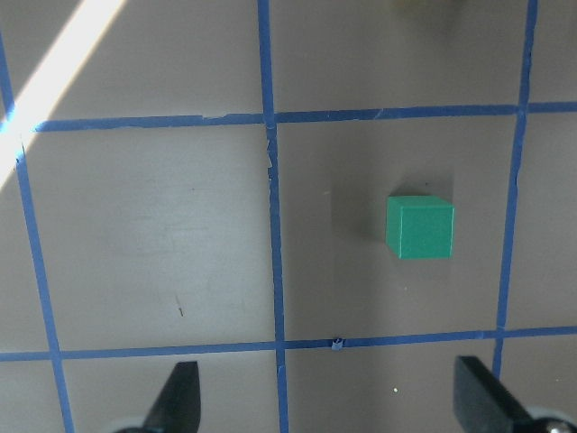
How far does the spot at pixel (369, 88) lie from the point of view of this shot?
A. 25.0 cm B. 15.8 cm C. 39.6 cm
C
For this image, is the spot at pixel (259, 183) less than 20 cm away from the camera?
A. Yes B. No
B
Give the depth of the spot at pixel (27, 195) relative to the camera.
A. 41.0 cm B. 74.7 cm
A
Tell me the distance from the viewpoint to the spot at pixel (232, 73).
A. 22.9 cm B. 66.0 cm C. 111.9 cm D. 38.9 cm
D
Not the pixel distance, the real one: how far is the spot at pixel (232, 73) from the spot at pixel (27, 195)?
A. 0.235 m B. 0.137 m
A
